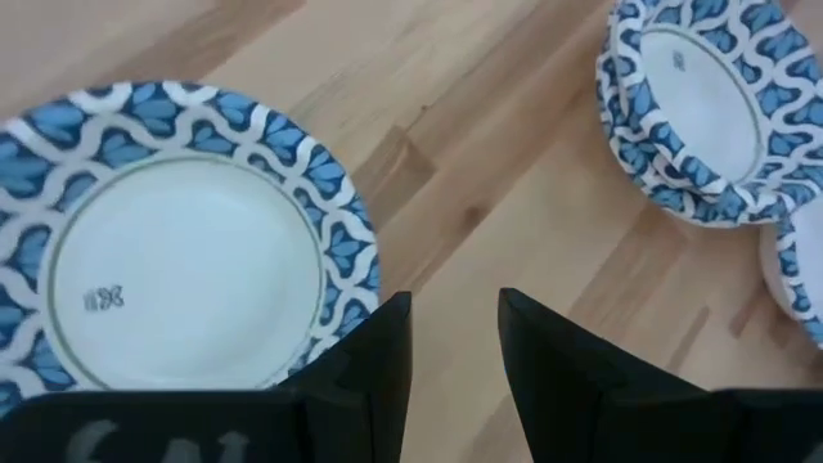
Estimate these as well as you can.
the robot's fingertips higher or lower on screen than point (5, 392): higher
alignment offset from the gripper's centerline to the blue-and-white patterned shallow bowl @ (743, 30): right by 23.4cm, up by 9.5cm
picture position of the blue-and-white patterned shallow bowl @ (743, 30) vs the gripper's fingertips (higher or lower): higher
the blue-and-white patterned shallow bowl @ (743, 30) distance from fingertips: 35.3cm
